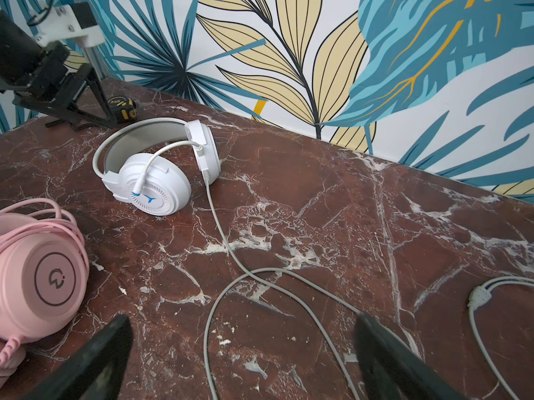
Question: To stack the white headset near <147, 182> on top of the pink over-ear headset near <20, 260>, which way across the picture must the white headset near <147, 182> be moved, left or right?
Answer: left

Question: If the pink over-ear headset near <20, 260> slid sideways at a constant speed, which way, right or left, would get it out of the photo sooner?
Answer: left

